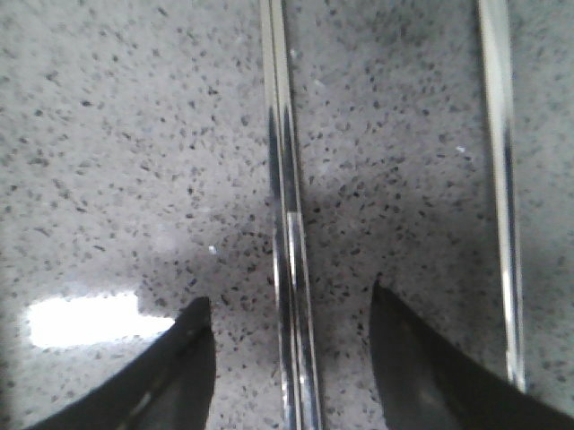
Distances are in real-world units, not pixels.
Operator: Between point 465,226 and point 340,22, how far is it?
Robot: 7.8 centimetres.
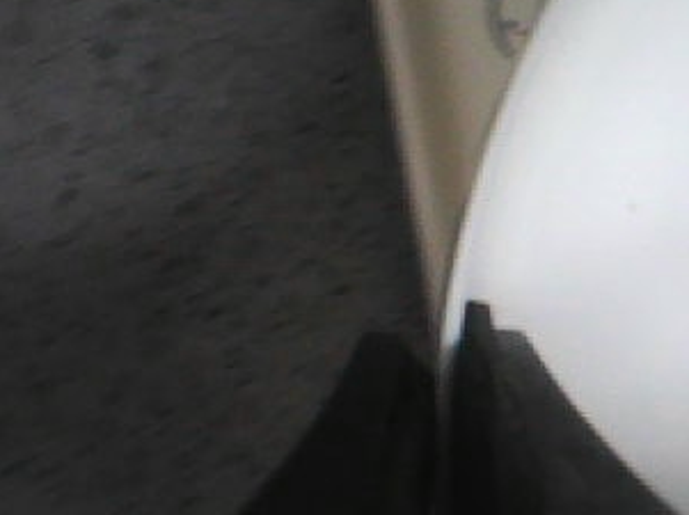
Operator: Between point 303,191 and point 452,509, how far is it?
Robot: 12.4 centimetres.
